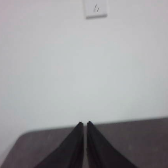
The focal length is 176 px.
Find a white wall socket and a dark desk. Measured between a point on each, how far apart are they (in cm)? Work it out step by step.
White wall socket: at (95, 5), depth ≈ 68.1 cm
Dark desk: at (160, 141), depth ≈ 63.6 cm
Gap in the image plane ≈ 55.7 cm
Depth gap = 68.1 - 63.6 = 4.5 cm
Total distance = √(gap in the image plane² + depth gap²) = √(55.7² + 4.5²) = 55.9 cm
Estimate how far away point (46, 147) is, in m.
0.66
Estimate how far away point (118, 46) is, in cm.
71.5
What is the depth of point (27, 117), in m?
0.76
